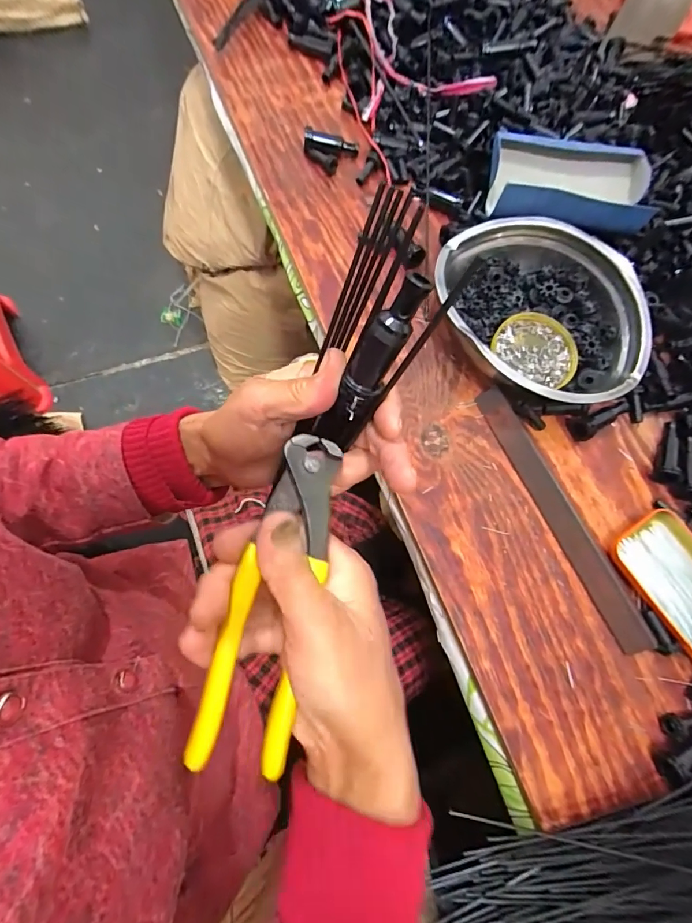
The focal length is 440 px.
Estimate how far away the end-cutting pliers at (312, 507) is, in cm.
21.5
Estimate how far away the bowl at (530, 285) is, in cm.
43.9
